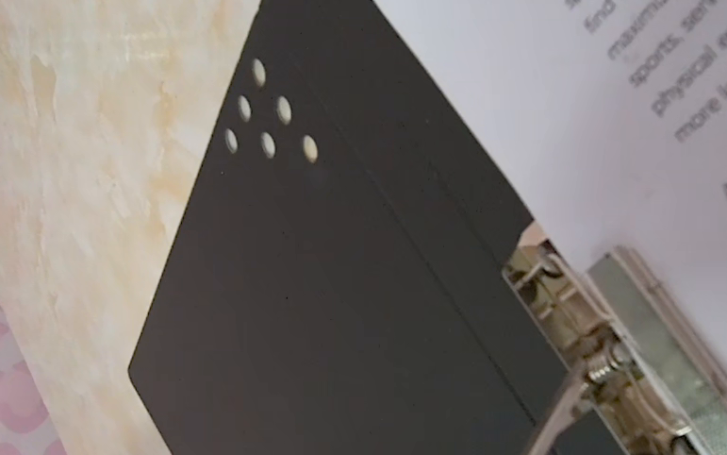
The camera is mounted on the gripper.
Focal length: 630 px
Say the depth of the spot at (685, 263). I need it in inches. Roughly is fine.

5 in.

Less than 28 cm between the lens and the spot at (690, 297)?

Yes.

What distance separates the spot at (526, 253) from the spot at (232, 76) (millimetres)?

121 mm.

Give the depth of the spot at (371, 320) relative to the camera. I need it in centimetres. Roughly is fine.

19 cm.

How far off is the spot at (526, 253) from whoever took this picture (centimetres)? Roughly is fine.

14 cm.

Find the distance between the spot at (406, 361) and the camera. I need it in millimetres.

184 mm.

